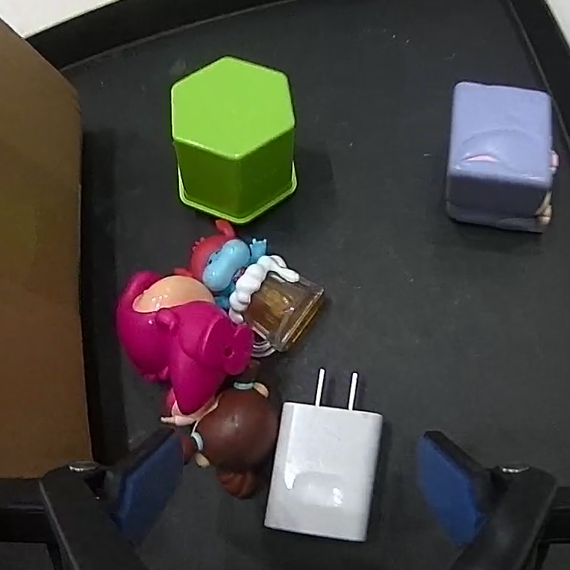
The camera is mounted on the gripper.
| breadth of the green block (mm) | 45 |
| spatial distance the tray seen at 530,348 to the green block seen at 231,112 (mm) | 147 |
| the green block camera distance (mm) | 199 |
